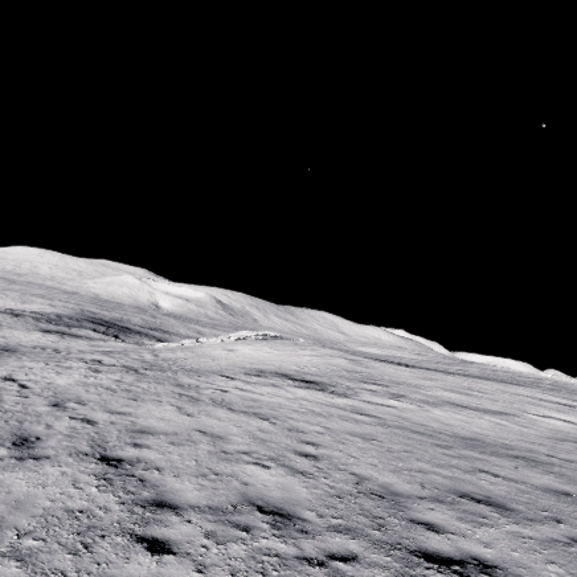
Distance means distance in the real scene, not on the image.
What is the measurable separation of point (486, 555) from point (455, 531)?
2.01ft

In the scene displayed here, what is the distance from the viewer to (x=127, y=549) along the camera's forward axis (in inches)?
191

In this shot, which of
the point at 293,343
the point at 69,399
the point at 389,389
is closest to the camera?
the point at 69,399

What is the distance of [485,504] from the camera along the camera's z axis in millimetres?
7858

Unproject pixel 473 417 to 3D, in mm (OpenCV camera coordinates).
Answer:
(7033, 5126, 17189)

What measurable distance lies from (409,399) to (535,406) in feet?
22.4

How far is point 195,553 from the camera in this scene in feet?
16.3

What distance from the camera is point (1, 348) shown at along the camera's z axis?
28586 mm

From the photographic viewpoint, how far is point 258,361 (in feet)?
82.7

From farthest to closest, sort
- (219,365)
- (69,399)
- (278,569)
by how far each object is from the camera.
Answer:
(219,365) > (69,399) > (278,569)

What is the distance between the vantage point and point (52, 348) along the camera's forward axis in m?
31.2

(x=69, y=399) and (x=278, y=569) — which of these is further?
(x=69, y=399)

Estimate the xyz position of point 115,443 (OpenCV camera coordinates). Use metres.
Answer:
(-3.81, 3.46, 8.78)

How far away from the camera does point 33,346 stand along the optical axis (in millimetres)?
32663

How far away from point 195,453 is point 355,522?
3.78m

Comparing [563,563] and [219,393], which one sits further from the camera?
[219,393]

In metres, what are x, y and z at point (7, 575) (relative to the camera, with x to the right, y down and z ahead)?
(-2.98, 3.06, 4.05)

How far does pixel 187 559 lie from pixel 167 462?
11.0 feet

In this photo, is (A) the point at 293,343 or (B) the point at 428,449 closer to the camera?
(B) the point at 428,449

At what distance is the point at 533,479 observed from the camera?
10.0m

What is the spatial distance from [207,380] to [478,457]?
1155cm

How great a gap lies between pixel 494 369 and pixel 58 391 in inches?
1463

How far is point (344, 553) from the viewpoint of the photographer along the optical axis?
5.40 metres
